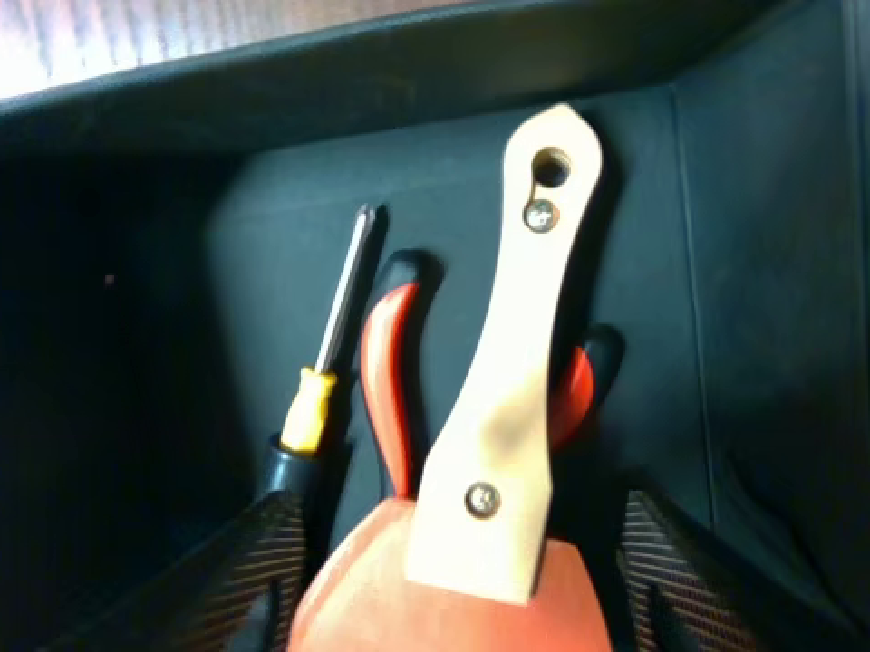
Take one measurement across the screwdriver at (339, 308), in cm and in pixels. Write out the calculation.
Real size: about 7.7 cm
Endpoints: (296, 453), (370, 207)
Size in the image = sqrt((370 - 296)^2 + (453 - 207)^2) = 257 px
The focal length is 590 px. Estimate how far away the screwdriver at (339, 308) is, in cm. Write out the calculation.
Depth = focal length * real size / size in the image = 590 * 7.7 / 257 = 17.7 cm
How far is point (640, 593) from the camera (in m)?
0.093
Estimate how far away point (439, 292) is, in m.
0.180
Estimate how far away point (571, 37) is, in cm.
10.6
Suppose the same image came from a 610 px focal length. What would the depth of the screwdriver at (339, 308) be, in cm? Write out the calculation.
Depth = focal length * real size / size in the image = 610 * 7.7 / 257 = 18.3 cm
